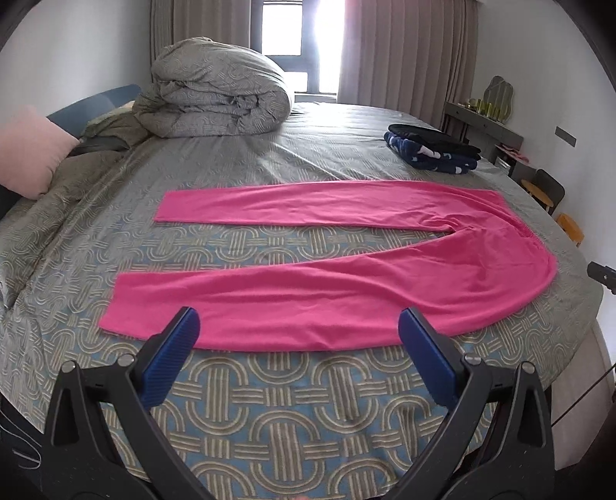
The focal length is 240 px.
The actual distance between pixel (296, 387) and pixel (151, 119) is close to 106.5 cm.
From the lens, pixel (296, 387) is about 19.8 cm away.
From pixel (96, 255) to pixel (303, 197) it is 42.6 cm.
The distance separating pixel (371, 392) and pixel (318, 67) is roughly 265.2 cm.
